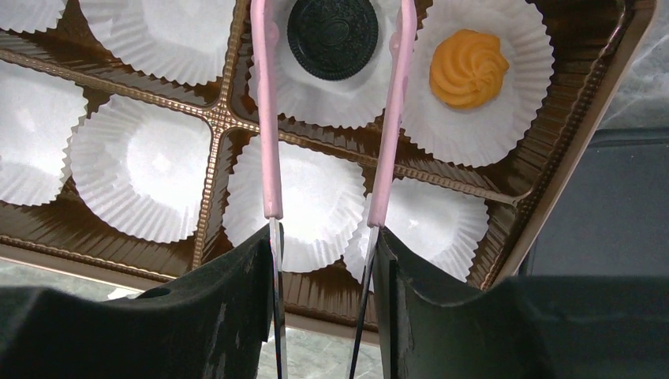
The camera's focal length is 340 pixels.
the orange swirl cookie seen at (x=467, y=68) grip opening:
4.0 centimeters.
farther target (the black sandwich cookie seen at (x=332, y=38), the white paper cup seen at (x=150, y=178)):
The white paper cup.
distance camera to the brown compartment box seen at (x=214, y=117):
15.4 centimeters.
